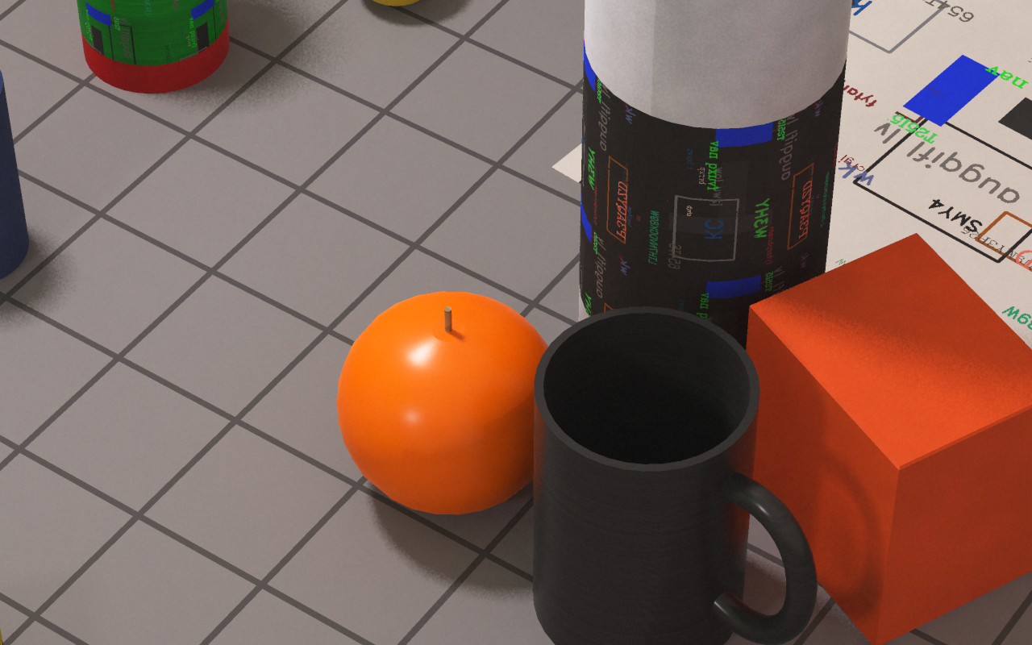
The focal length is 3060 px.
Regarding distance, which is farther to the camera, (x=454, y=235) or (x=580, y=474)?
(x=454, y=235)

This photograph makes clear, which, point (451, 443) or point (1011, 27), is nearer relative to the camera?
point (451, 443)

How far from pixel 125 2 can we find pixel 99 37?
0.028 m

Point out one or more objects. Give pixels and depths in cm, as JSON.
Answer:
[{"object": "mug", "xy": [658, 518], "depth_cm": 97.2}]

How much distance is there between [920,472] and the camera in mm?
981

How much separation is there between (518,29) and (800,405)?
30.3 cm

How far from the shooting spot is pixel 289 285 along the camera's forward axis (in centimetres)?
116.2

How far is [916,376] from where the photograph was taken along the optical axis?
100.1 cm

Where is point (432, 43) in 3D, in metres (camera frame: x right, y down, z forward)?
(-0.034, -0.115, 1.260)

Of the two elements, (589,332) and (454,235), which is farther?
(454,235)

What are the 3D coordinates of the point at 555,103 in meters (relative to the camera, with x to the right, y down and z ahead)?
(0.016, -0.088, 1.234)

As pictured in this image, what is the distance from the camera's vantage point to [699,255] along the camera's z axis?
3.394 feet

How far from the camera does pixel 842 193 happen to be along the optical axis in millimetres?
1197

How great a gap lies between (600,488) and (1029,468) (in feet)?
0.501

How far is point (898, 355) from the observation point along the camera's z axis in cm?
100.8

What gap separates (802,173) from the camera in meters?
1.022

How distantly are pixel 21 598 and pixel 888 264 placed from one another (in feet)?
1.046

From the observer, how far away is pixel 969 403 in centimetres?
99.3
